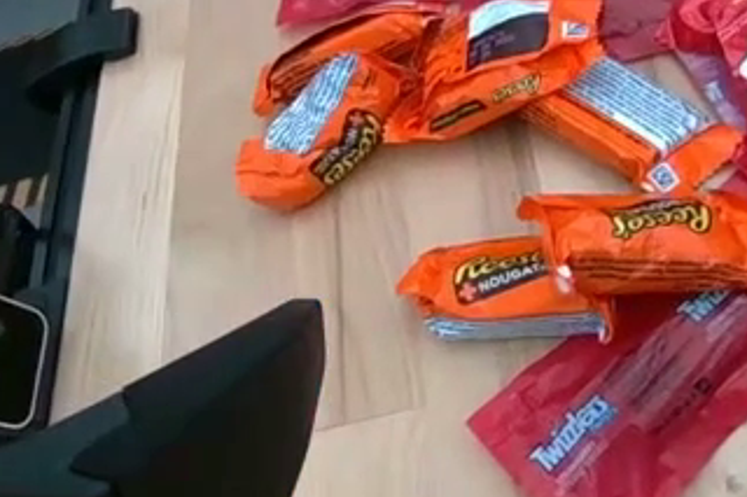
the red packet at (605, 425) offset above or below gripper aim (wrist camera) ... down by 0.071 m
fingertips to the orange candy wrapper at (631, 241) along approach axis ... 0.085 m
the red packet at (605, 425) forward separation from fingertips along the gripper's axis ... 0.070 m
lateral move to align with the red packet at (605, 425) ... right by 0.021 m
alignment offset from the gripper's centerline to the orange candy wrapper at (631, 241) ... right by 0.027 m, then down by 0.025 m
